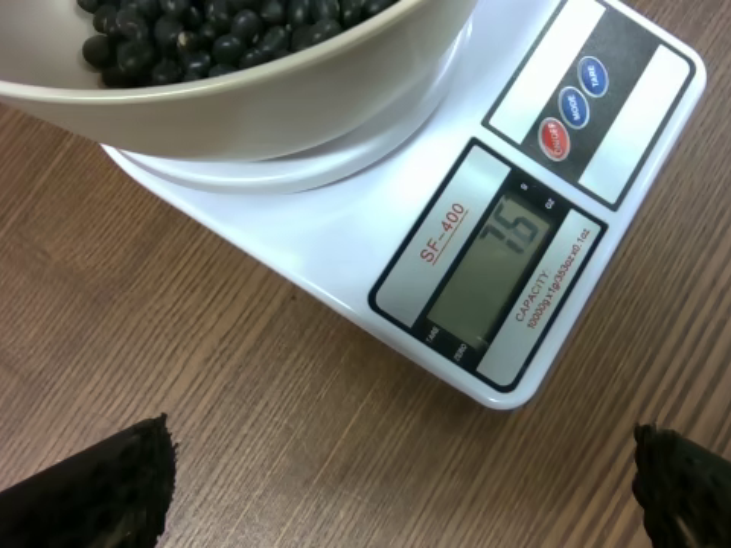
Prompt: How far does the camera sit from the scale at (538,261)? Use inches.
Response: 6.3

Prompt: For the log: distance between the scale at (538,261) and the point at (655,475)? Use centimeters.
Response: 8.5

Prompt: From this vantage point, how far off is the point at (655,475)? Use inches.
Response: 3.4

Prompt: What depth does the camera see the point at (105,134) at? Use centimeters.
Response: 10.5

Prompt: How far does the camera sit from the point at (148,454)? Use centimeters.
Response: 9.1

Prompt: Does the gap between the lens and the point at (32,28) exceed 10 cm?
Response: Yes

